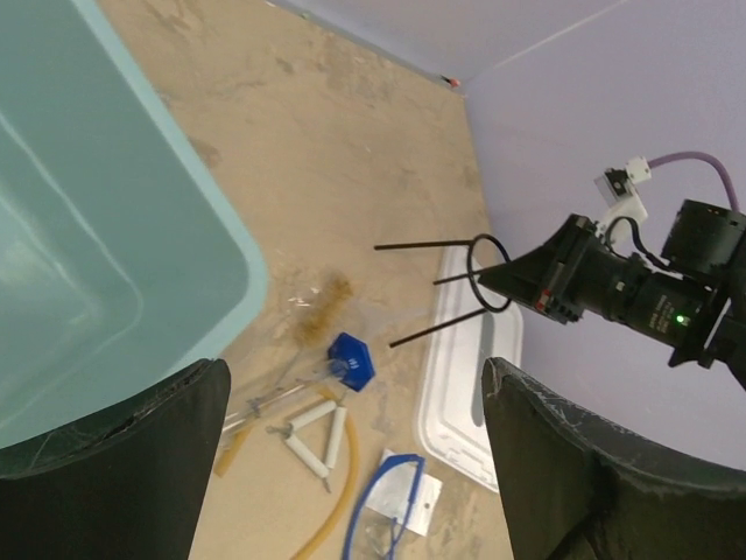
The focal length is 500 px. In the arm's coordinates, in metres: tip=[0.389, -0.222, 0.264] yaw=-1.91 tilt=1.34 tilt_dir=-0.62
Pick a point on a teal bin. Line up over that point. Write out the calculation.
Teal bin: pixel (71, 268)
Going straight down, the gripper lands at: (52, 425)
Gap right in the image ~ -0.013 m (as if seen from straight overhead; perspective puts the point's pixel right of the landing spot)
Gap up in the image ~ 0.096 m
Image right, in the arm's axes = (cos(yaw), sin(yaw)) = (cos(-1.91), sin(-1.91)) = (-0.333, -0.943)
Image up, in the arm's axes = (-sin(yaw), cos(yaw)) = (0.943, -0.333)
Move = gap right * image right + gap up * image up = -0.013 * (-0.333, -0.943) + 0.096 * (0.943, -0.333) = (0.095, -0.020) m
New position = tip + move = (0.389, -0.222) + (0.095, -0.020) = (0.484, -0.242) m
Length of the move = sqrt(0.095**2 + (-0.020)**2) = 0.097 m
Already lined up (within 0.02 m)? 0.097 >= 0.02, so no
